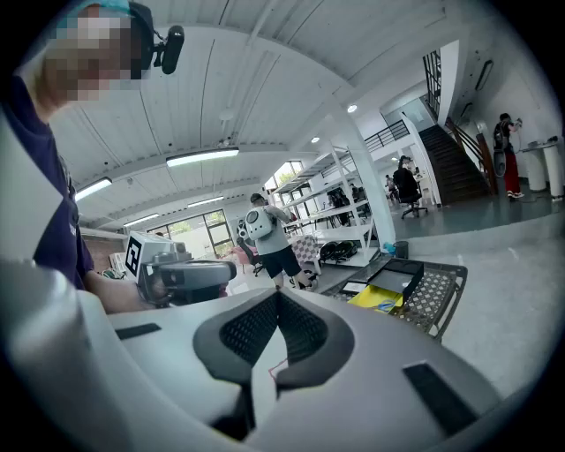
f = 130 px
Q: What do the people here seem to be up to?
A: Possibly recording demonstrations with hand-held grippers
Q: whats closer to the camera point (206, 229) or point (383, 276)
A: point (383, 276)
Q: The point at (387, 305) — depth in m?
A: 0.44
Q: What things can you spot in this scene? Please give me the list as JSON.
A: ["gripper jaws", "people", "hand-held device with a black-and-white marker", "white shelves", "black perforated cart or crate", "yellow item", "staircase", "railing", "office chair", "backpack", "ceiling lights", "windows", "white pillar"]
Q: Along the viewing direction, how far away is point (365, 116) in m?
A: 5.20
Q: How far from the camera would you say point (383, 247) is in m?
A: 1.74
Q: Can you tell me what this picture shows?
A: A fisheye view from a gripper shows a bright, white-walled workshop with several people, white shelving, a dark staircase and a black crate-like cart holding something yellow.
